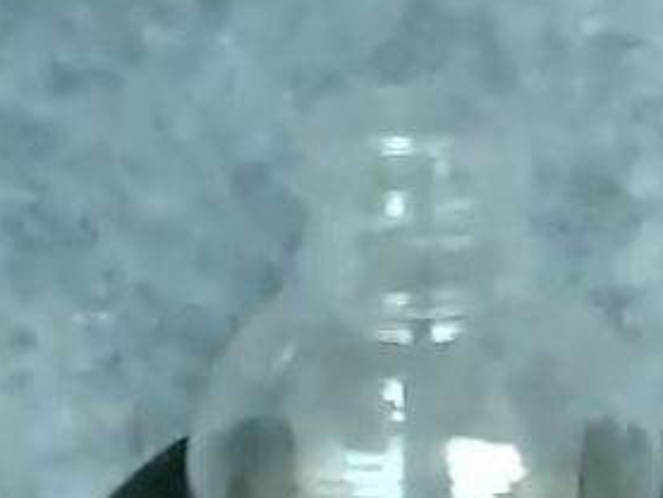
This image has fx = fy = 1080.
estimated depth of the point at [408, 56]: 10.4 cm
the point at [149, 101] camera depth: 11.1 cm
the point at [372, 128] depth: 10.7 cm
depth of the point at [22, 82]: 11.2 cm
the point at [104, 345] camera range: 12.5 cm
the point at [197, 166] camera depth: 11.3 cm
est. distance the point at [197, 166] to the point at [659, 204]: 4.7 cm
